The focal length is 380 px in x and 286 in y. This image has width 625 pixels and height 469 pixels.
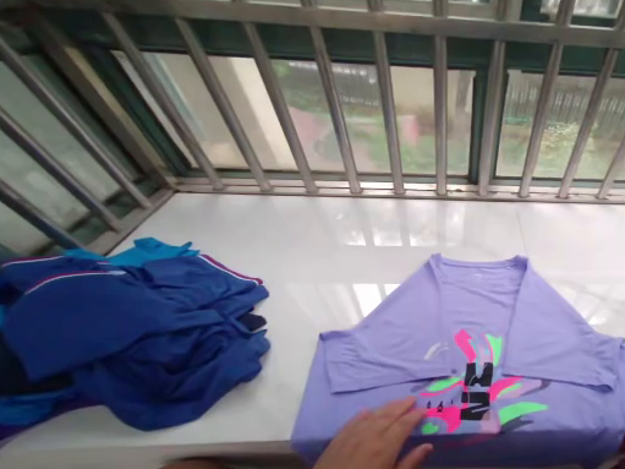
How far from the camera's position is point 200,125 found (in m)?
2.702

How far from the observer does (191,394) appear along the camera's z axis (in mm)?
567

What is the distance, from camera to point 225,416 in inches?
21.60

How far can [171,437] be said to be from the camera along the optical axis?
56.1cm

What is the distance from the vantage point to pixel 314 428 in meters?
0.489

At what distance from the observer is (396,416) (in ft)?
1.426

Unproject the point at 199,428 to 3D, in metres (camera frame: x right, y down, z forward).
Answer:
(-0.136, 0.328, 0.552)

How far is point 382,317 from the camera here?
24.61 inches

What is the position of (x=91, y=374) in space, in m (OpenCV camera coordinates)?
(-0.237, 0.223, 0.573)

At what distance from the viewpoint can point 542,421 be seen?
0.396m

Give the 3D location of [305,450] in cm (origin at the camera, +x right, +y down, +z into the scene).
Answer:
(-1.5, 35.3, 48.2)

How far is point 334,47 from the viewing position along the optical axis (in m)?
0.845
